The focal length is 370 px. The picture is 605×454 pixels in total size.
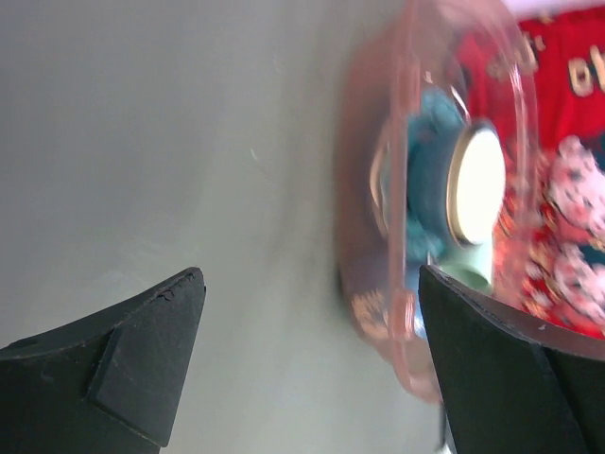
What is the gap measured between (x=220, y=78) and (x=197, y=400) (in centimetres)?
26.0

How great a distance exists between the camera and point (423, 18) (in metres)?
0.436

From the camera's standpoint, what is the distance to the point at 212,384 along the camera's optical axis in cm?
31.0

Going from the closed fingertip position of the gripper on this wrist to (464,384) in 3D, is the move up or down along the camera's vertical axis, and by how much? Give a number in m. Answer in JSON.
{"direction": "down", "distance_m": 0.025}

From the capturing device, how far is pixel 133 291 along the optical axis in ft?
0.848

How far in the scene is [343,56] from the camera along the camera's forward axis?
387 mm

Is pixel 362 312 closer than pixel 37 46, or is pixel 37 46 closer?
pixel 37 46

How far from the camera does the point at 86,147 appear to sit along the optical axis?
9.05 inches

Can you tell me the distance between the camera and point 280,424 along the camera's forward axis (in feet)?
1.219

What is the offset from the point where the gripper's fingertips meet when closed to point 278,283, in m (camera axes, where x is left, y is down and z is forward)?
(0.029, 0.034, 0.204)

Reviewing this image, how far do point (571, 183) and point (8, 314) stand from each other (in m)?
0.674

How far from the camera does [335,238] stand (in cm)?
40.5

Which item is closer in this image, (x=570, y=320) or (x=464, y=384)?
(x=464, y=384)

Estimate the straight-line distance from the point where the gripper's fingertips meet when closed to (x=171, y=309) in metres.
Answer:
0.055

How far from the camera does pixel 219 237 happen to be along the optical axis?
304 mm

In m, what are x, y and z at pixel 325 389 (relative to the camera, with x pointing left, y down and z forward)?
(-0.021, 0.183, 0.417)

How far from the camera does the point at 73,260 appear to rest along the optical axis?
0.754ft

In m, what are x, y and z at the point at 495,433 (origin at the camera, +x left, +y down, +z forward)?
(-0.044, 0.048, 0.086)

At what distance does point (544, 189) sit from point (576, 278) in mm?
162

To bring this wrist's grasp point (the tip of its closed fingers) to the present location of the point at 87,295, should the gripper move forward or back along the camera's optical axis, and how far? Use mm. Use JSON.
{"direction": "forward", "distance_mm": 88}

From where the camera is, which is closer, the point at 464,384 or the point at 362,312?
the point at 464,384

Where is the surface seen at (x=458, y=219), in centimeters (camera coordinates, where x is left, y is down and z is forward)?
(-15.5, -0.8, 37.7)

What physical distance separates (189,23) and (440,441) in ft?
2.425

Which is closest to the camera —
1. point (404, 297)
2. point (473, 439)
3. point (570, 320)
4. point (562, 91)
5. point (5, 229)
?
point (473, 439)

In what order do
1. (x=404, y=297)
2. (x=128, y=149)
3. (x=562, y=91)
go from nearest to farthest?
(x=128, y=149) → (x=404, y=297) → (x=562, y=91)

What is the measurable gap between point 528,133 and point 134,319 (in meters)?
0.575

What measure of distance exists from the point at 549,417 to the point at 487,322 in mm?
26
